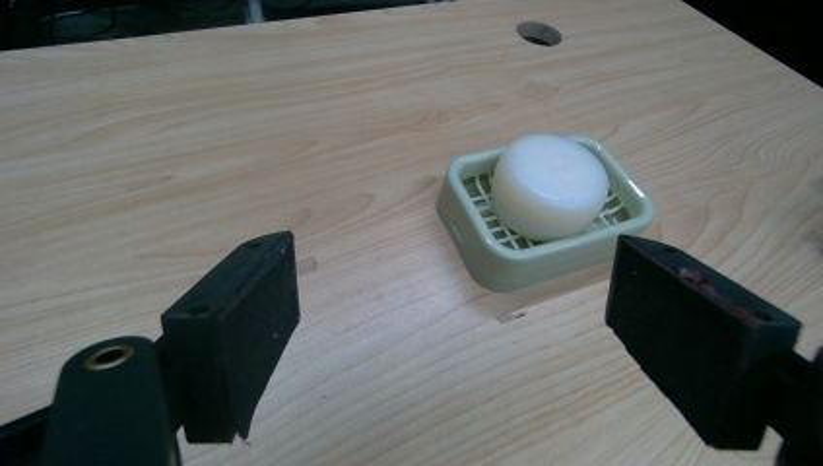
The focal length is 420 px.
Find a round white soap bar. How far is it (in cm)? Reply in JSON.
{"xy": [550, 181], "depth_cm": 23.7}
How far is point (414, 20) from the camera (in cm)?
43.4
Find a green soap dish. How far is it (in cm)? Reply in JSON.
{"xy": [509, 261], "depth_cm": 22.9}
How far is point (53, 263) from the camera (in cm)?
23.0
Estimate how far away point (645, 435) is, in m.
0.21
